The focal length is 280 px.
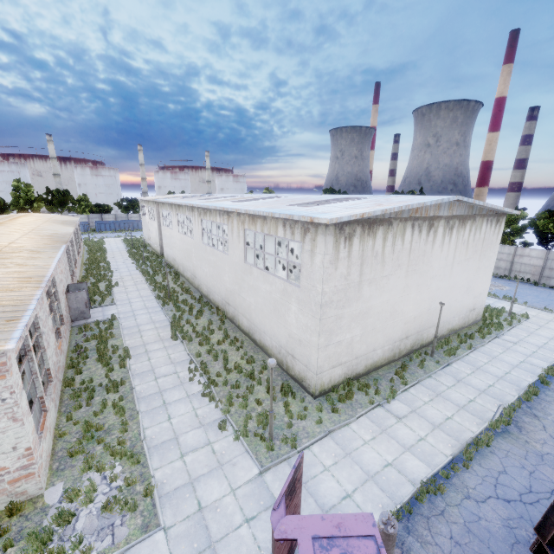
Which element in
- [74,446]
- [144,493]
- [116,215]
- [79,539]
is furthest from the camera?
[116,215]

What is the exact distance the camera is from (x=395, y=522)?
6.64m

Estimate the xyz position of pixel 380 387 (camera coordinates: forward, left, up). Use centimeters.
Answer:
(1348, -504, -537)

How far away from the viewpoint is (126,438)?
10422mm

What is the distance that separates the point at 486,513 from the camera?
8133 mm

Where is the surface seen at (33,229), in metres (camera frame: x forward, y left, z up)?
(26.34, 23.17, 4.49)

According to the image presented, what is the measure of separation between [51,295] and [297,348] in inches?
515

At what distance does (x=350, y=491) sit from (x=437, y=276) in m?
12.0

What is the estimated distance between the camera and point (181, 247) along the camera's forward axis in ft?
97.0

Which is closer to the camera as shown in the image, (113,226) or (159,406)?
(159,406)

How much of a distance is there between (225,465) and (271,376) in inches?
131

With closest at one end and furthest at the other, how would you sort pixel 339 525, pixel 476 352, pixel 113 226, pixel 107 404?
pixel 339 525 < pixel 107 404 < pixel 476 352 < pixel 113 226

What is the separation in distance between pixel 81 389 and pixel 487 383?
1958 centimetres

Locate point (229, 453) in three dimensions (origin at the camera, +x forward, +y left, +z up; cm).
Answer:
(991, 169, -630)

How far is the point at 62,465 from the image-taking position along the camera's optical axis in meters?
9.36

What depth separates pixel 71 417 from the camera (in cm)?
1116

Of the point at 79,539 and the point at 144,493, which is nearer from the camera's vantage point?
the point at 79,539

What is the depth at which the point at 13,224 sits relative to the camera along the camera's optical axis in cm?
2812

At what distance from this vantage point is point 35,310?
10.8 meters

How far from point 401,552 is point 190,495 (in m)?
6.00

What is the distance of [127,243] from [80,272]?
1911 centimetres

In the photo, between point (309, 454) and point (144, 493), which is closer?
point (144, 493)

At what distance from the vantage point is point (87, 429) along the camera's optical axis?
34.8ft
